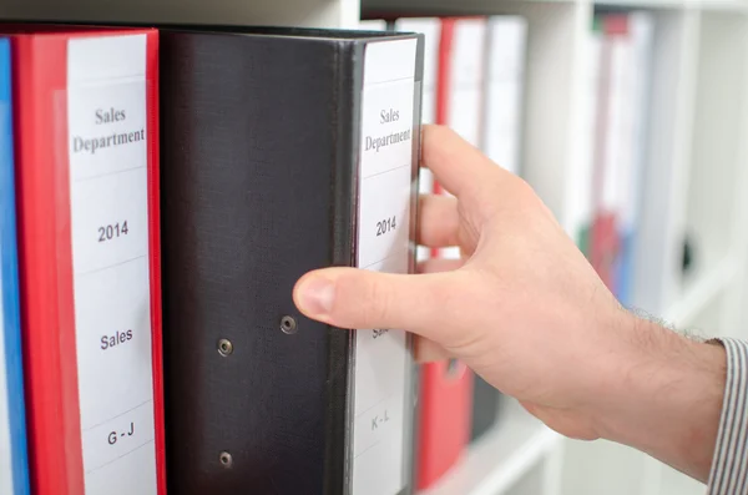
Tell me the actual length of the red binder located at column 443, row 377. 0.315 metres.
